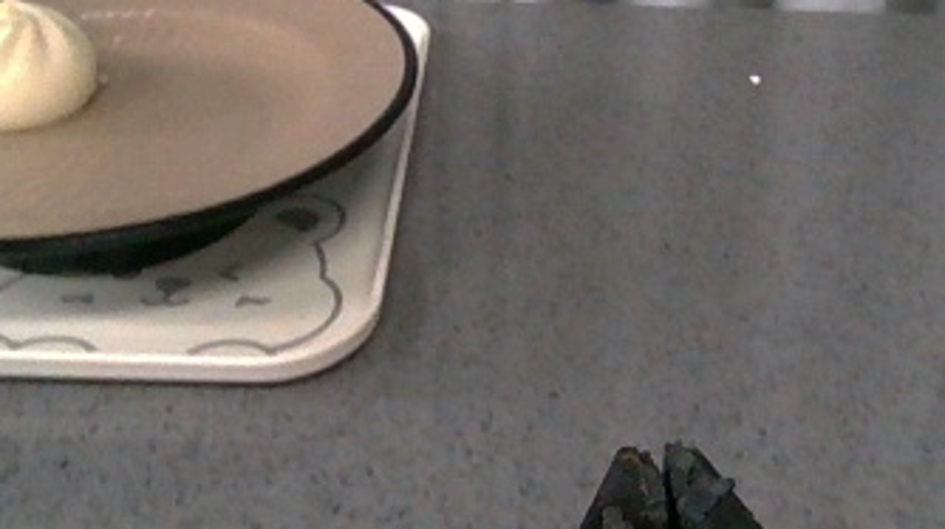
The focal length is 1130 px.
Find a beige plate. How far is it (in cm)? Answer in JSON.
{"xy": [199, 97], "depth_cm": 44.6}
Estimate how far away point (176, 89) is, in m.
0.45
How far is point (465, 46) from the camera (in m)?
0.57
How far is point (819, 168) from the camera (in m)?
0.47
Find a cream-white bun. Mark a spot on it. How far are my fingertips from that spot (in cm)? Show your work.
Where the fingertips would meet: pixel (630, 479), depth ≈ 10.0 cm
Cream-white bun: pixel (9, 63), depth ≈ 40.0 cm
Forward = object depth - fingertip depth = 40.0 - 10.0 = 30.0 cm
Right of the fingertips ≈ -19.7 cm
Down from the fingertips ≈ -8.0 cm
Total distance = sqrt(forward^2 + right^2 + down^2) = sqrt(30.0^2 + (-19.7)^2 + (-8.0)^2) = 36.8 cm
